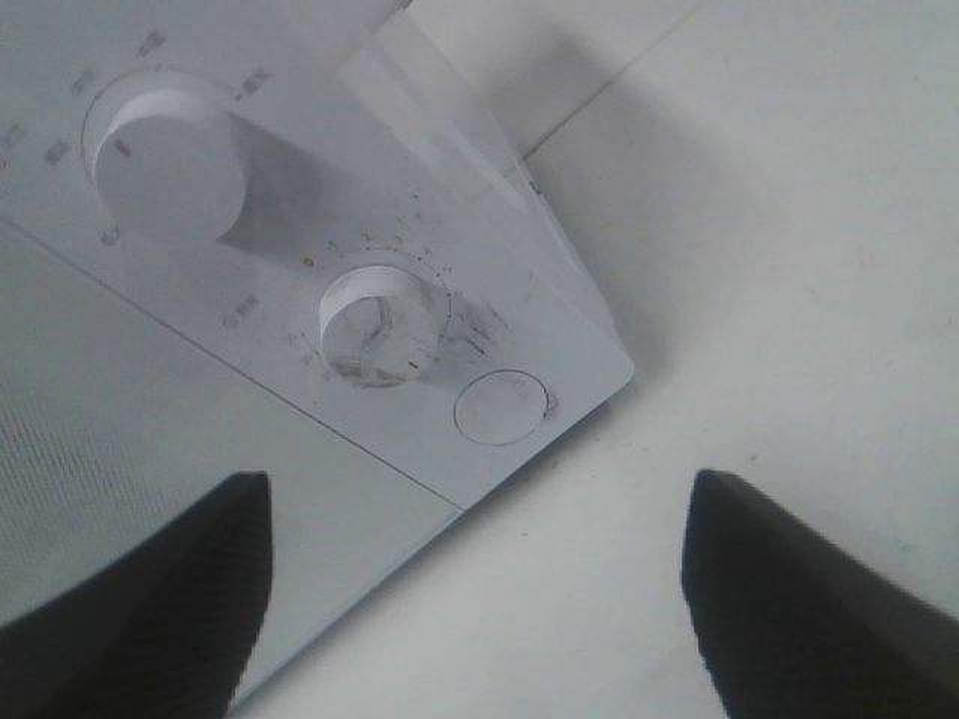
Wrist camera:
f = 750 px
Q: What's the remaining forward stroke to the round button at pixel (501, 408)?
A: 14.5 cm
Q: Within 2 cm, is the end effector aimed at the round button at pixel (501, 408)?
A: Nope
